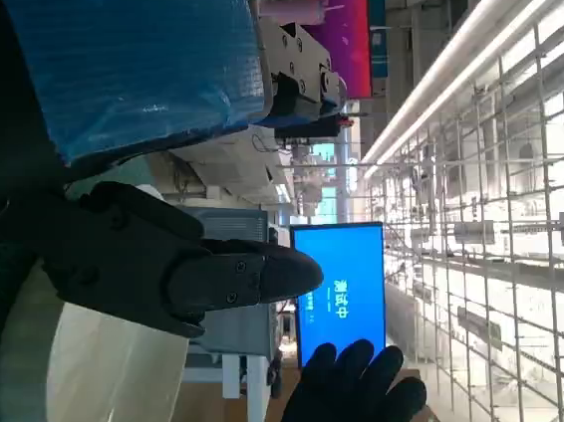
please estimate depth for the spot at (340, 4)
Depth: 171.0 centimeters.
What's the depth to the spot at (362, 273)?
The depth is 142.0 centimeters.
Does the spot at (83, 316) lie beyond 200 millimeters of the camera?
Yes.
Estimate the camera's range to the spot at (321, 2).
The depth is 154.9 centimeters.
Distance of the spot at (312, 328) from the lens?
It's roughly 140.2 centimeters from the lens.
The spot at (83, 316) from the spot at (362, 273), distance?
Around 120.2 centimeters.
